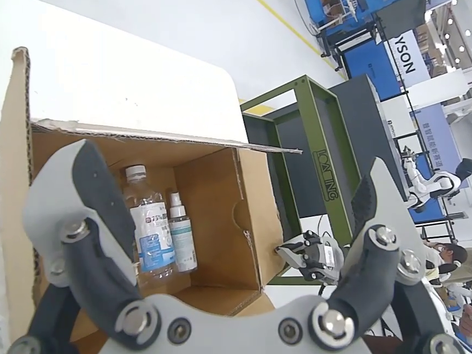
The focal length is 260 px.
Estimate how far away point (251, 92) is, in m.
2.25
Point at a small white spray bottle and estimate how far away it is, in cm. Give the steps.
Pixel: (182, 231)
Edge pixels: (175, 192), (187, 271)
Size in the image = sqrt((187 - 175)^2 + (271 - 192)^2) = 80 px
Physical size: about 13.7 cm
Distance = focal length * physical size / size in the image = 260 * 13.7 / 80 = 44.5 cm
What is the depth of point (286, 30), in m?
3.43
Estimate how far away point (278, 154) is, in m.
1.25
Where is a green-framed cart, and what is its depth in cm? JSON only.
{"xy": [314, 140], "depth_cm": 82.5}
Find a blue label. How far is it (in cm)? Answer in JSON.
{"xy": [150, 227], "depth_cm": 37.6}
